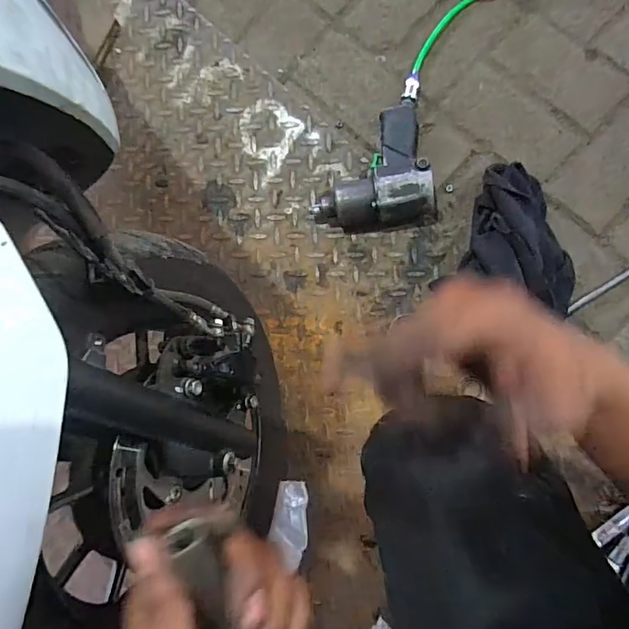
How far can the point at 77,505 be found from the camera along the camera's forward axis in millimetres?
389

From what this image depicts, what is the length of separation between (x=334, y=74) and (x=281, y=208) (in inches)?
9.09

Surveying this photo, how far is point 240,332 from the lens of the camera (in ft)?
1.52

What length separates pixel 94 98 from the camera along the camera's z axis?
437 millimetres

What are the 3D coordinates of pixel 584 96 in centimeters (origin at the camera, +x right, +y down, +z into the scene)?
(39.6, -32.0, 66.1)

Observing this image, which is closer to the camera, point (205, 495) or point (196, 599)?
point (196, 599)

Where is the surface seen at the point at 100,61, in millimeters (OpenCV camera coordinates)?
(-366, -432, 770)

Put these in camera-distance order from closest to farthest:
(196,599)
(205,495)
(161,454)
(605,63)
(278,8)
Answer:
(196,599)
(161,454)
(205,495)
(605,63)
(278,8)

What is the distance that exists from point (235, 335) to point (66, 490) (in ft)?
0.65

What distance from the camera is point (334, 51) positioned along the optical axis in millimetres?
724

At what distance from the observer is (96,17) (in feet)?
2.55

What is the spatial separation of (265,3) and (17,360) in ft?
2.48

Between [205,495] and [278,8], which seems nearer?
[205,495]

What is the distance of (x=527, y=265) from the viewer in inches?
23.95

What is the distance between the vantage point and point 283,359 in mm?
690

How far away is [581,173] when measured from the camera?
0.66 metres

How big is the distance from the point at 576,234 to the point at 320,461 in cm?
50.3

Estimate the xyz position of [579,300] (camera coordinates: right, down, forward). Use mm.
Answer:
(380, -20, 645)

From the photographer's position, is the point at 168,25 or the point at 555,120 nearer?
the point at 555,120

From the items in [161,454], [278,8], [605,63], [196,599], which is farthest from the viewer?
[278,8]

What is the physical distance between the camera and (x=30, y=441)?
23.3 centimetres

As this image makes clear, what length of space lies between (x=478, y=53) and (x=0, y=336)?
2.424ft

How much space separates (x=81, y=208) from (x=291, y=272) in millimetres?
415
